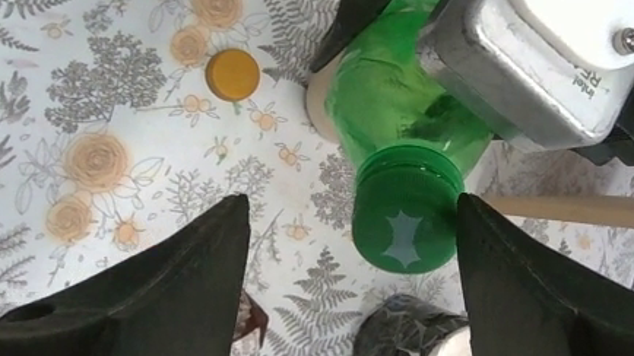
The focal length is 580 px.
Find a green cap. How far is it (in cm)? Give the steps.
Location: (409, 186)
Edge pixels: (398, 271), (415, 145)
Size in the image = √((415 - 398)² + (271 - 145)²) = 127 px
Real size ≈ 3.5 cm
Depth = focal length · real size / size in the image = 580 · 3.5 / 127 = 16.0 cm
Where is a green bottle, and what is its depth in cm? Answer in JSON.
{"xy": [412, 142], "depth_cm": 16.1}
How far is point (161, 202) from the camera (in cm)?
41.4
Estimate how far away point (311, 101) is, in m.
0.46
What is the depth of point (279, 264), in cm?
46.0
